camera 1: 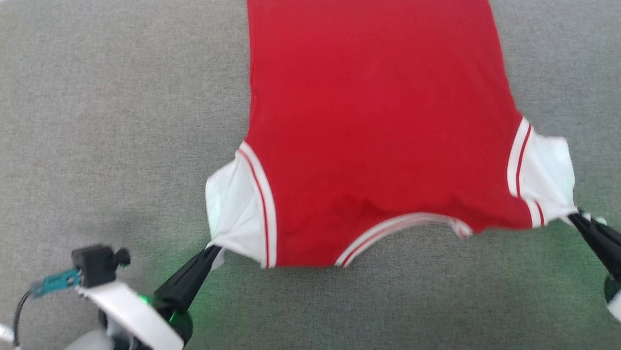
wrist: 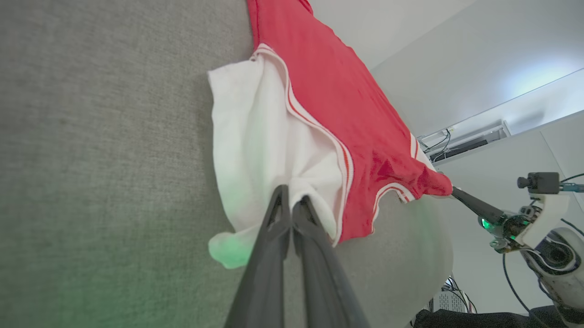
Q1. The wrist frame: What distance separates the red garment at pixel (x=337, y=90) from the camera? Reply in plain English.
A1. Looks like 25.0 cm.

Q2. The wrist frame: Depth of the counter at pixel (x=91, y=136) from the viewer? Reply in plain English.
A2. Close to 9.6 cm.

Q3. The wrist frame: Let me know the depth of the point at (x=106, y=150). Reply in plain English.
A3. The camera is 9.8 cm from the point at (x=106, y=150).

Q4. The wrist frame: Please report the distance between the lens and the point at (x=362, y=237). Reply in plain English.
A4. Close to 22.3 cm.

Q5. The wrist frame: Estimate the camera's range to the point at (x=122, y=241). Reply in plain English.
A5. Approximately 9.2 cm.

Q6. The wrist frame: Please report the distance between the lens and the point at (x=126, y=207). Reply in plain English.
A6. Somewhere near 9.7 cm.

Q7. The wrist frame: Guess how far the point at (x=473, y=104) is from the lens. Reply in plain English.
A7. Estimated at 102.7 cm.

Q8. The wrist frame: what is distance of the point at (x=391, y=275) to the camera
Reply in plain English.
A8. I'd say 24.4 cm.

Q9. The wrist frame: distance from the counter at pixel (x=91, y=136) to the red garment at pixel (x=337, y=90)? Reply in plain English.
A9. Best guess: 21.8 cm.

